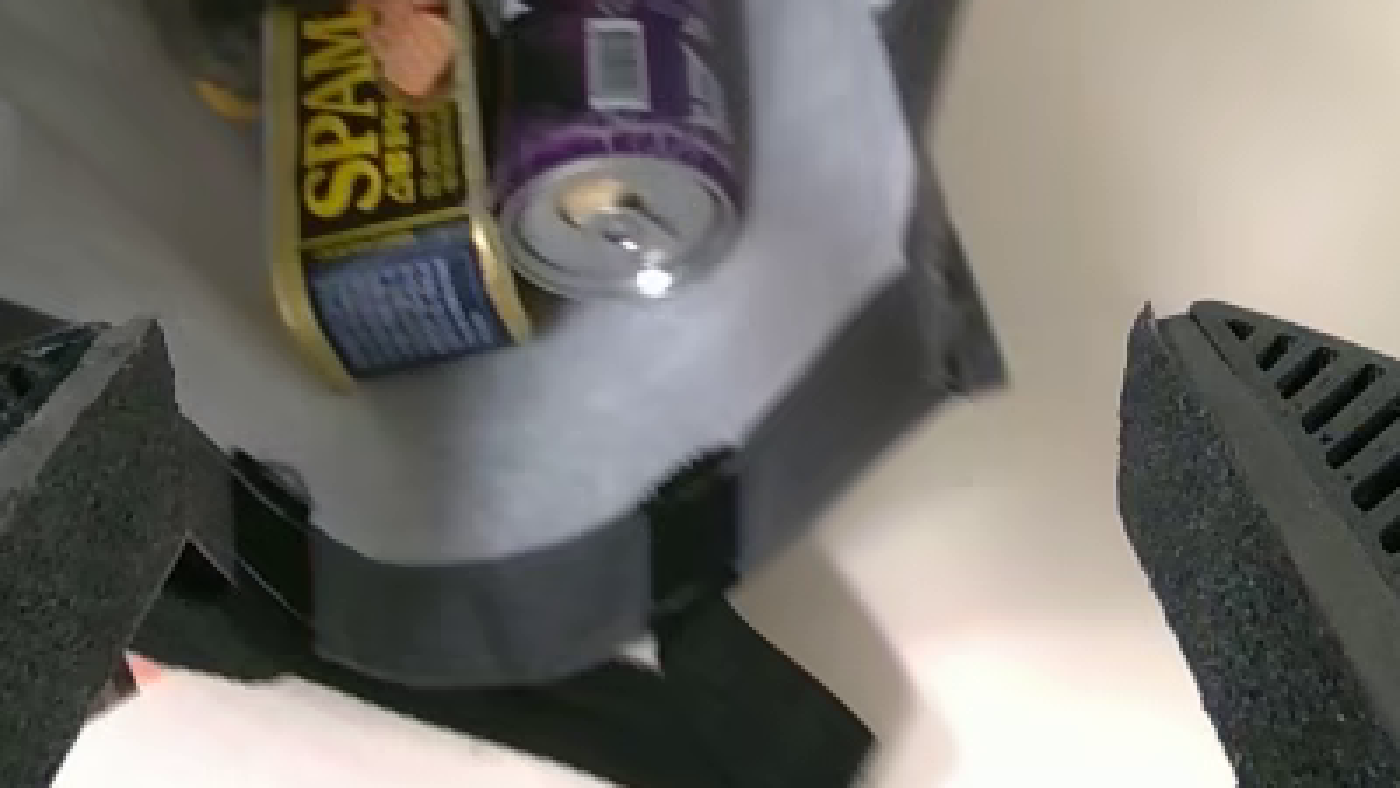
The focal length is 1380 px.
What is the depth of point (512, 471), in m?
0.327
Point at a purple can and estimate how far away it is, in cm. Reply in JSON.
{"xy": [614, 166], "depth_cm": 29.8}
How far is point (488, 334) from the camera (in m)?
0.327
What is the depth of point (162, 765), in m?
0.305
